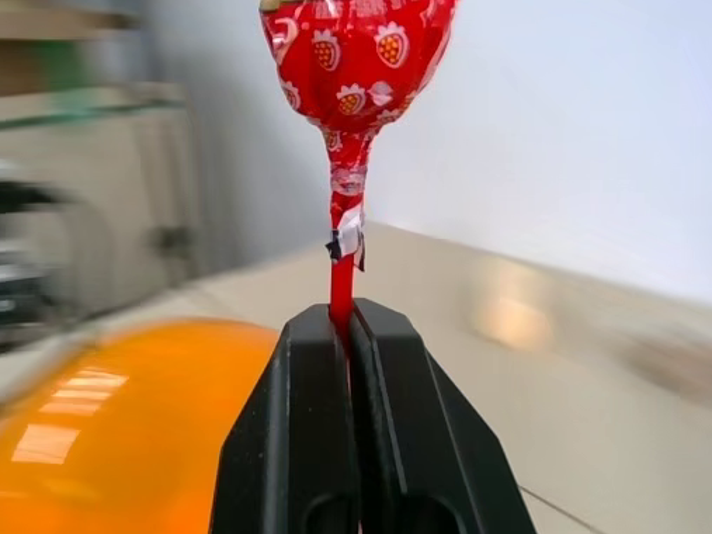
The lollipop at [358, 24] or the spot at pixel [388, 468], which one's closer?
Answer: spot at pixel [388, 468]
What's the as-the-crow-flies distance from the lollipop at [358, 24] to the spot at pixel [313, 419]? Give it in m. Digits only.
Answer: 0.059
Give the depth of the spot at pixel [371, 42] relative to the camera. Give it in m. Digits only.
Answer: 0.086
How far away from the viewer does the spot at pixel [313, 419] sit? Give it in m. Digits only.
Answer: 0.064
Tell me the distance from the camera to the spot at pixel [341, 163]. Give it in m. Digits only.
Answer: 0.092
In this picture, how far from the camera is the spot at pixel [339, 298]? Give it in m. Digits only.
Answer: 0.089
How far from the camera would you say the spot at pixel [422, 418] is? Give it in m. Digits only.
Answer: 0.066
